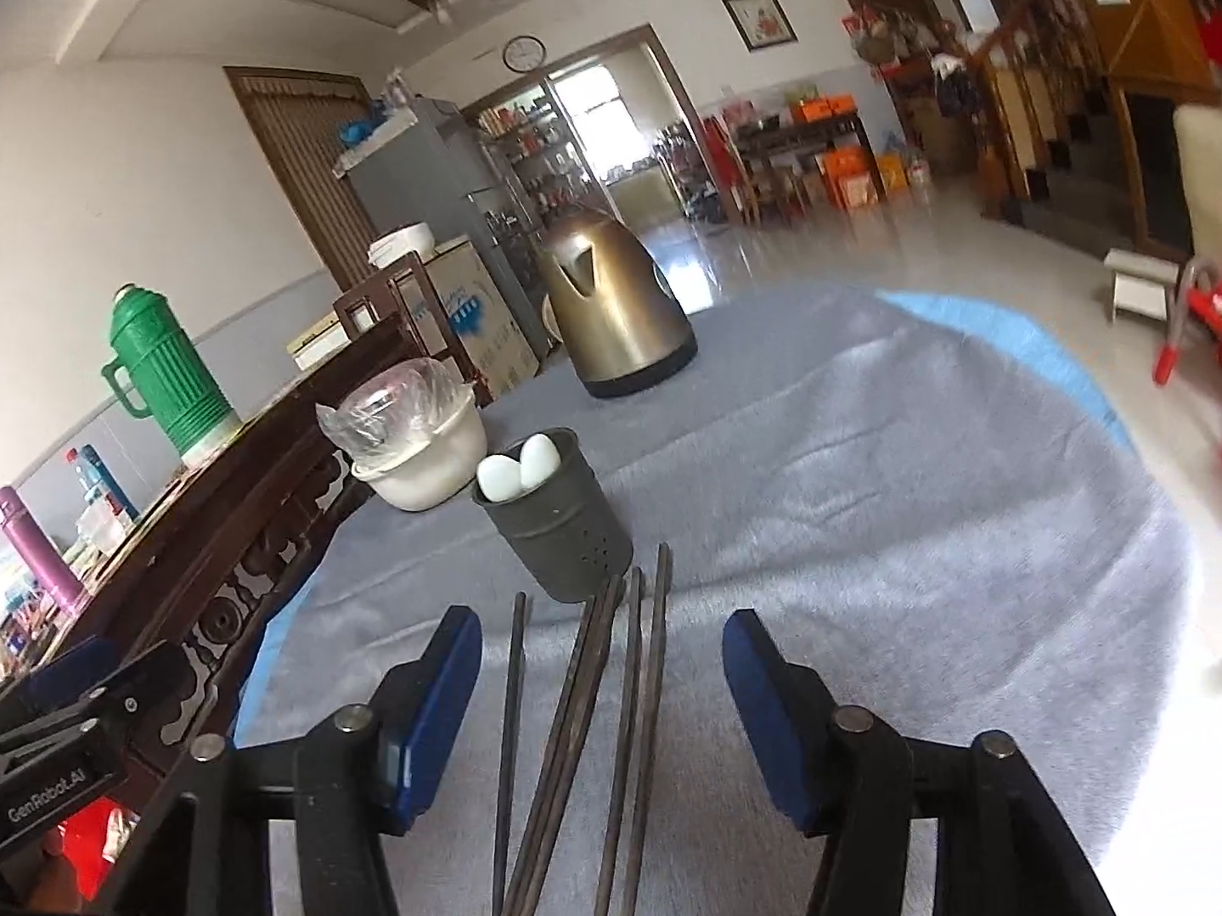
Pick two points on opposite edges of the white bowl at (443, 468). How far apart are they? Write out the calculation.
Physical size ≈ 14.5 cm
Edges: (389, 503), (482, 426)
Size in the image = √((482 − 389)² + (503 − 426)²) = 121 px
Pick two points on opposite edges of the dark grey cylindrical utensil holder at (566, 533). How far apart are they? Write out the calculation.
Physical size ≈ 7.0 cm
Edges: (516, 553), (601, 489)
Size in the image = √((601 − 516)² + (553 − 489)²) = 106 px
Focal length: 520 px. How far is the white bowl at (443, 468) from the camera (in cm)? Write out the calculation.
Distance = focal length × physical size ÷ size in the image = 520 × 14.5 ÷ 121 = 62.3 cm
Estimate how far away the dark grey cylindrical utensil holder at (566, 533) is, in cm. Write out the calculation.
Distance = focal length × physical size ÷ size in the image = 520 × 7.0 ÷ 106 = 34.3 cm
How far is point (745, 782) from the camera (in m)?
0.21
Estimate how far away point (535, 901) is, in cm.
19.2
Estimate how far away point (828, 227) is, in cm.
299.2
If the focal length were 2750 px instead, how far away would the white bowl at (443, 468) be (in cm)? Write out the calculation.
Distance = focal length × physical size ÷ size in the image = 2750 × 14.5 ÷ 121 = 329.5 cm
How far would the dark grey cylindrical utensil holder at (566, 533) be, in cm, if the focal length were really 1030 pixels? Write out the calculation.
Distance = focal length × physical size ÷ size in the image = 1030 × 7.0 ÷ 106 = 68.0 cm
